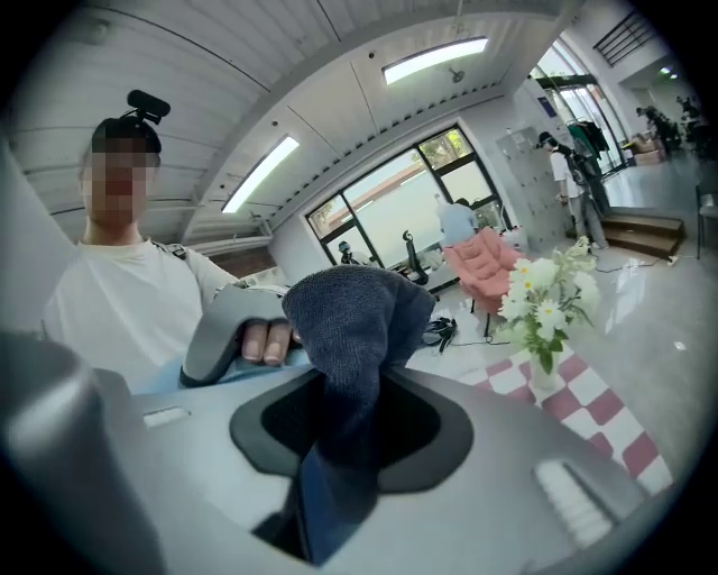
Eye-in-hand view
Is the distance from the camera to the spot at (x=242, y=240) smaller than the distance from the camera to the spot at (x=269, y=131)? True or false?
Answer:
false
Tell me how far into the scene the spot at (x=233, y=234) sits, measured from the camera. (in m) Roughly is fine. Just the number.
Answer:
2.9
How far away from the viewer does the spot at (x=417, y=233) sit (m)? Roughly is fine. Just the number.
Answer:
2.9
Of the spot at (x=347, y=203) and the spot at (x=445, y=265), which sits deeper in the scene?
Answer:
spot at (x=347, y=203)
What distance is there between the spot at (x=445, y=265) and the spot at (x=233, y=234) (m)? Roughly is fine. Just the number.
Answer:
4.0
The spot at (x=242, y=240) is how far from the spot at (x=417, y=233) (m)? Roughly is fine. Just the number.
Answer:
3.2
